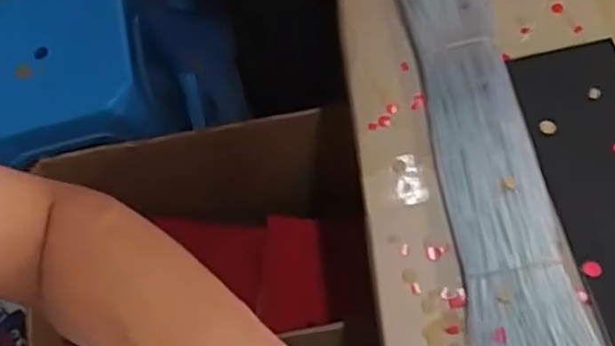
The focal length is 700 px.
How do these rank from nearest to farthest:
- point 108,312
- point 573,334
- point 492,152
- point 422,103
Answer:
point 108,312, point 573,334, point 492,152, point 422,103

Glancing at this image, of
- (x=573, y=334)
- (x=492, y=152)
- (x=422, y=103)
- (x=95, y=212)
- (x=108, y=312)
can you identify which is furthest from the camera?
(x=422, y=103)

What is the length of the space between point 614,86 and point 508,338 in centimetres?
29.2

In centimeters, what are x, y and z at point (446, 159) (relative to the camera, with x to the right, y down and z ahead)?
(13.7, -1.4, 68.2)

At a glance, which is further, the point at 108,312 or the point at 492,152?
the point at 492,152

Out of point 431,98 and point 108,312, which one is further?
point 431,98

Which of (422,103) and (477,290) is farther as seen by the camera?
(422,103)

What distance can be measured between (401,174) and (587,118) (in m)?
0.197

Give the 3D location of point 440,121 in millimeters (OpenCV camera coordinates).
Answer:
(137, -53, 705)

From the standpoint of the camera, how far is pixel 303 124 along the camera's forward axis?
3.561ft

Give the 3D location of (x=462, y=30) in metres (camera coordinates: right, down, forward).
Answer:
(0.165, -0.152, 0.732)

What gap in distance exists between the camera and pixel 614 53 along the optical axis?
717 millimetres

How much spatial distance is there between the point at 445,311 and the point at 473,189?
4.58 inches

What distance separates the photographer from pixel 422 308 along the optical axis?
25.28 inches

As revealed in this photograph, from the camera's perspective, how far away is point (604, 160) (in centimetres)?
67.3

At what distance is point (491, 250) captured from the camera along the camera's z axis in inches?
24.31

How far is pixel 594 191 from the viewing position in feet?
2.178

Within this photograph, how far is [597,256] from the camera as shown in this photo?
2.078ft

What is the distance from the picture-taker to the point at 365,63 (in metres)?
0.776

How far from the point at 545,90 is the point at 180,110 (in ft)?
4.593

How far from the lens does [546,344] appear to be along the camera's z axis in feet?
1.907

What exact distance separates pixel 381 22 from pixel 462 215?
0.279 m

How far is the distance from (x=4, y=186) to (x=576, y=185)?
1.705 feet
